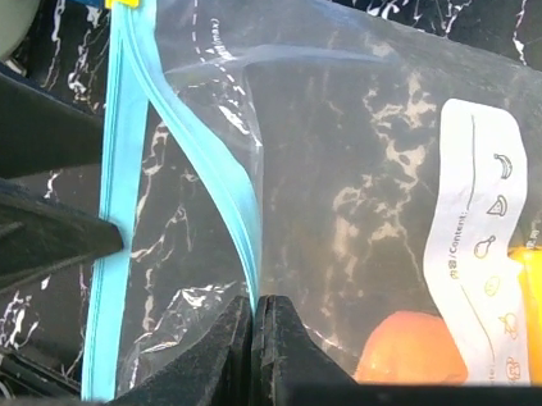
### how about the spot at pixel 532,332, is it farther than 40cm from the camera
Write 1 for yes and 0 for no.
0

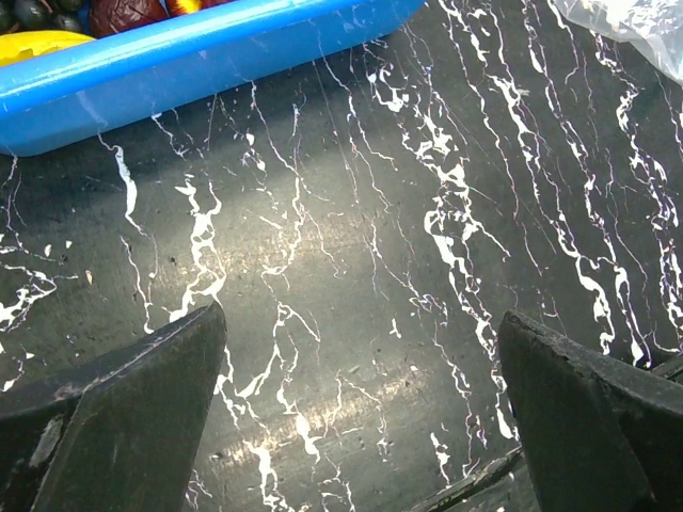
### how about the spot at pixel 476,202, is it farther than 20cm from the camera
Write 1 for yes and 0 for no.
1

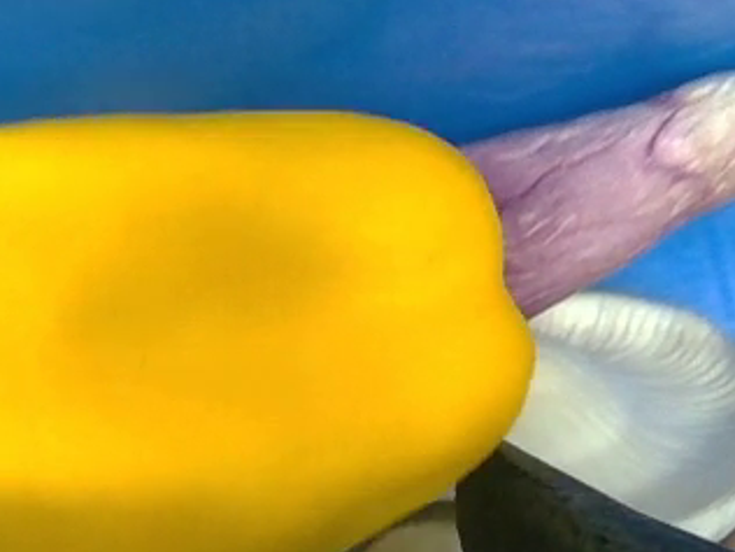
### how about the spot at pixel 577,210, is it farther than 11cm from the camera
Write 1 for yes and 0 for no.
1

